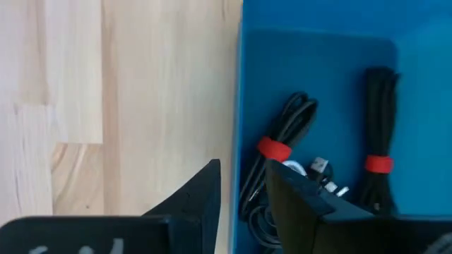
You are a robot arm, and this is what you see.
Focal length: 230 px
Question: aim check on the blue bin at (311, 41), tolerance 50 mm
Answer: No.

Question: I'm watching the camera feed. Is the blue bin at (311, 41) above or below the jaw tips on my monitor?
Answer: Above.

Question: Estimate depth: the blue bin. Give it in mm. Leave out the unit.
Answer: 215

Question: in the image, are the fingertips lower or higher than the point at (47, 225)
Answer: Higher.

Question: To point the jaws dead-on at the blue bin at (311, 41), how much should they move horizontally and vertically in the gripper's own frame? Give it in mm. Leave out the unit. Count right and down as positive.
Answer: (71, -56)

